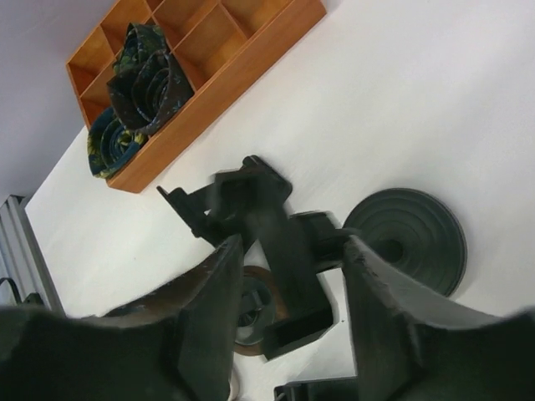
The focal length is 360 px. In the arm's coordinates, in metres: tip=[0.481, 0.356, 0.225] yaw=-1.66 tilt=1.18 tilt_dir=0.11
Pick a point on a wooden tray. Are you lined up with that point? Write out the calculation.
Wooden tray: at (231, 37)
Where the gripper would land if lowered straight down: (390, 270)
Error right in the image ≈ -0.187 m
Error up in the image ≈ 0.308 m
Image right, in the arm's axes = (cos(yaw), sin(yaw)) = (cos(-1.66), sin(-1.66)) = (-0.089, -0.996)
Image up, in the arm's axes = (-sin(yaw), cos(yaw)) = (0.996, -0.089)
Move = error right × image right + error up × image up = -0.187 × (-0.089, -0.996) + 0.308 × (0.996, -0.089) = (0.323, 0.159) m
New position = tip + move = (0.481, 0.356) + (0.323, 0.159) = (0.804, 0.515) m
Distance to move = √(0.323² + 0.159²) = 0.360 m
Lined up (within 0.02 m)? 0.360 ≥ 0.02, so no
